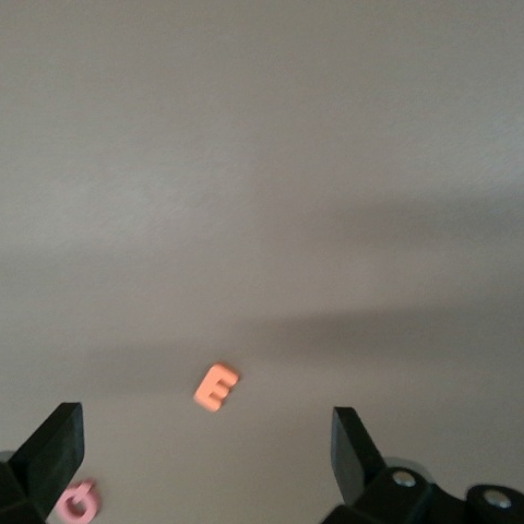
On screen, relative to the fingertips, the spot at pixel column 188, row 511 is lower.
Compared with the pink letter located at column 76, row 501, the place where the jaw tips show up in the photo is higher.
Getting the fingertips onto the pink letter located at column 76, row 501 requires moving 11.6 cm to the left, 13.9 cm down and 15.8 cm forward.
